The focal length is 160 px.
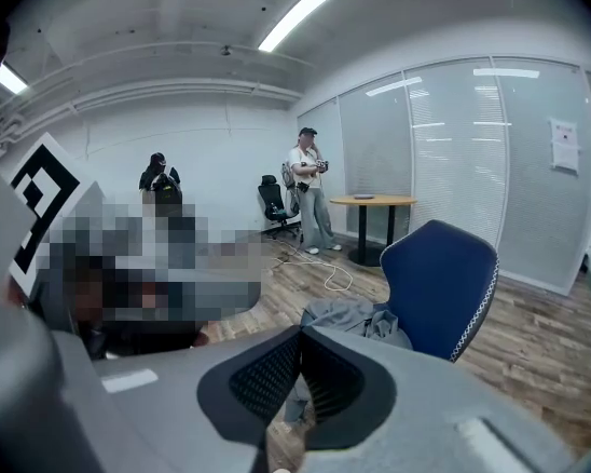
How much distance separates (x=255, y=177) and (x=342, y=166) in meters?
1.61

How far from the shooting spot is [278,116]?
117.44 inches

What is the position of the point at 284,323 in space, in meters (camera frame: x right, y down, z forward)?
(-0.086, 0.627, 1.082)

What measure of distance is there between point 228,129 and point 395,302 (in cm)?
337.9

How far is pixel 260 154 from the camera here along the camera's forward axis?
2.96 meters

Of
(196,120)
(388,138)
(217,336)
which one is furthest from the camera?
(196,120)

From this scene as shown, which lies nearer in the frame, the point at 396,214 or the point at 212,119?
the point at 396,214

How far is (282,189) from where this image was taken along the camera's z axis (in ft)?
10.88

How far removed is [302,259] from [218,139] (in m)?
2.51

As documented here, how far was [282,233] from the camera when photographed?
10.679 feet

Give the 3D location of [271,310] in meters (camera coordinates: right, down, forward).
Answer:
(-0.199, 0.593, 1.225)

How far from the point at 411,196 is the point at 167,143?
3.67 m

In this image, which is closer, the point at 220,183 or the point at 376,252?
the point at 376,252

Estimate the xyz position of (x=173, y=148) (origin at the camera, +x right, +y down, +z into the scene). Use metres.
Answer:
(-1.991, -1.447, 2.139)

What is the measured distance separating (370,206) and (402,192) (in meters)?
0.54

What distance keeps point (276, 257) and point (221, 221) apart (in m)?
1.36

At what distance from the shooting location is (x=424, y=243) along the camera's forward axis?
1.371 feet

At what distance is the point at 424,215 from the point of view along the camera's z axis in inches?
65.97

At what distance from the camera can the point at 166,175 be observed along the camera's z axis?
1.38 m

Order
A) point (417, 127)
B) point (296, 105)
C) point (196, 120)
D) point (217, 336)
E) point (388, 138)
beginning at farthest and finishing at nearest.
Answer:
point (296, 105) > point (196, 120) > point (388, 138) > point (417, 127) > point (217, 336)

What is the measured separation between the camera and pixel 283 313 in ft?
3.86

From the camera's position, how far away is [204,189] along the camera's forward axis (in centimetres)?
254.4
